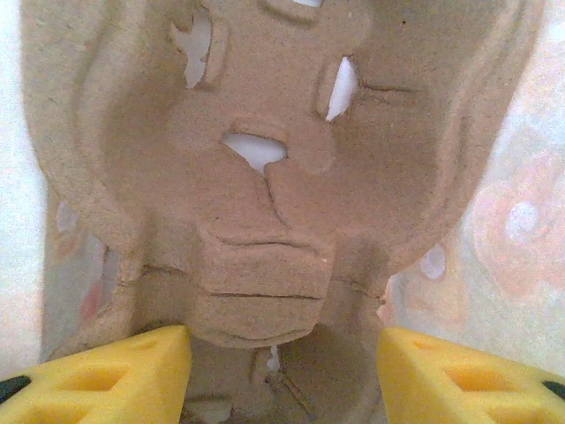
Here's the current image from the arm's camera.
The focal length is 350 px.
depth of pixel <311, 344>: 12 centimeters
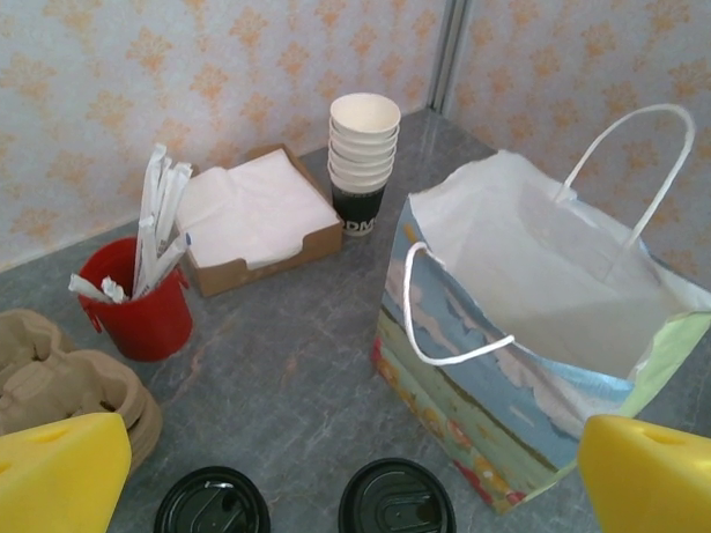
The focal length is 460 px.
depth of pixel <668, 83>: 65 centimeters
